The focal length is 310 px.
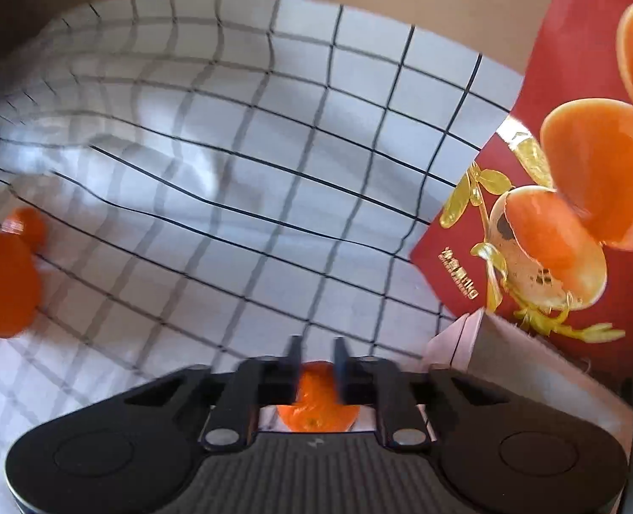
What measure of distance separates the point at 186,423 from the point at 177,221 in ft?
0.656

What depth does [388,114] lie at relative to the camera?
0.214 meters

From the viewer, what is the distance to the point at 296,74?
210 mm

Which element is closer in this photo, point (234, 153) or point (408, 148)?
point (234, 153)

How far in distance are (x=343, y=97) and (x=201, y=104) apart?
10.4 centimetres

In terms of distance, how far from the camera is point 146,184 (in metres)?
0.214

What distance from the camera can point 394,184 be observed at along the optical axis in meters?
0.231

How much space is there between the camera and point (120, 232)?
0.226 meters

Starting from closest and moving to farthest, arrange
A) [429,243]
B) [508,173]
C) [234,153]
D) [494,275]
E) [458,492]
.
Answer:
[458,492], [508,173], [494,275], [234,153], [429,243]

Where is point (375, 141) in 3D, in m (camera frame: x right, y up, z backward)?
(0.045, 0.089, -0.230)

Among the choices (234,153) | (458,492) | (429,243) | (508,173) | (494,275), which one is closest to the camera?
(458,492)

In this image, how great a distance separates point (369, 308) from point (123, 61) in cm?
28.7

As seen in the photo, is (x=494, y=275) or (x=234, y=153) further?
(x=234, y=153)

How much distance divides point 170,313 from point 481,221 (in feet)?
0.699

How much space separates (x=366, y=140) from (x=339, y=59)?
67 mm

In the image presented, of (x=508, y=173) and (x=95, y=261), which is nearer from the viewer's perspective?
(x=508, y=173)

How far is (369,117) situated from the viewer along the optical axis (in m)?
0.221

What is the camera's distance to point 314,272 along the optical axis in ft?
0.774

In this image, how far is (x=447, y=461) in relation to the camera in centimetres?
4.5

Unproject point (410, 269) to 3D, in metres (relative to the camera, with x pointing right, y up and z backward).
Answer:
(0.076, -0.010, -0.250)

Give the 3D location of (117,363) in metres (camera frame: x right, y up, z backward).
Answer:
(-0.133, -0.070, -0.173)

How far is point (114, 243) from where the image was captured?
0.221 m

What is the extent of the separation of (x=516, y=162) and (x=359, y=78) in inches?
4.79
